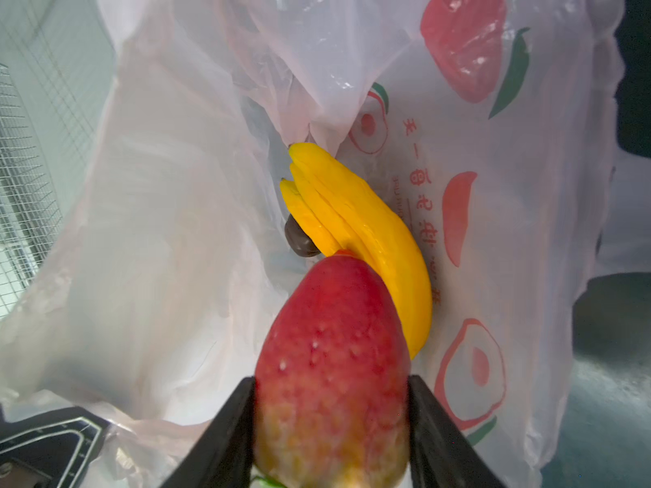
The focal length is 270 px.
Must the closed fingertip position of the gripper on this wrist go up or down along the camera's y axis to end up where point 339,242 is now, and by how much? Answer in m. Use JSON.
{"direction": "up", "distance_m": 0.051}

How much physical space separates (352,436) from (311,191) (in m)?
0.157

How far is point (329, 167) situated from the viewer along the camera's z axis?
0.194 m

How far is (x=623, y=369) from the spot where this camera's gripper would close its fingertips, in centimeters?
14.5

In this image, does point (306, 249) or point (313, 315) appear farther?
point (306, 249)

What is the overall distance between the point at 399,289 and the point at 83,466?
0.215 m

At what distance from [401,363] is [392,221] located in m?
0.112

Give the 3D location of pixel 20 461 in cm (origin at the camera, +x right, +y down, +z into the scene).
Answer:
(-16.9, 11.2, 14.8)

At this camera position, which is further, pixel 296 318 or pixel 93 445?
pixel 93 445

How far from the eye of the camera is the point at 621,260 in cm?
12.6

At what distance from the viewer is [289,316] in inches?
3.47

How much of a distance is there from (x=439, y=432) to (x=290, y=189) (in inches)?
7.15

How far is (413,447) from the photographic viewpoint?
0.087m

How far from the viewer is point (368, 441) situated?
0.238 feet

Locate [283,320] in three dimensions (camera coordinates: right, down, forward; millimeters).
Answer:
(-14, 23, 89)

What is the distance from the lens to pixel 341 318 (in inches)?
3.29

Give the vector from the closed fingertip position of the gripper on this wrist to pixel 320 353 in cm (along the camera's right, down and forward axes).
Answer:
(-0.4, -2.1, -1.7)

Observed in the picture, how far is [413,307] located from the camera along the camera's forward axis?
0.590 ft

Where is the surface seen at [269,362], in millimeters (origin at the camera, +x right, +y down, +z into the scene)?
(-17, 33, 82)

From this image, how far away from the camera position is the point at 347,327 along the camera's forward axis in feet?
0.270

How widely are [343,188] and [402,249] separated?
5.5 cm

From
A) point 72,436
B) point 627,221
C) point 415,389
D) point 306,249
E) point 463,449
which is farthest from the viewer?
point 306,249

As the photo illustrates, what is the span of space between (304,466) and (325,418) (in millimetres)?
12

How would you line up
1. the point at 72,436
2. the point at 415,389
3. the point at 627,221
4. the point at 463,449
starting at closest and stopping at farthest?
the point at 463,449 → the point at 415,389 → the point at 627,221 → the point at 72,436

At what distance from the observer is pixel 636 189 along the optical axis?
0.116 m

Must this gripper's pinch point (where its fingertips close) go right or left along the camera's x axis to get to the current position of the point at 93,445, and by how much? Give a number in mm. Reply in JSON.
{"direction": "left", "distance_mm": 145}

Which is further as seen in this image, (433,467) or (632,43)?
(632,43)
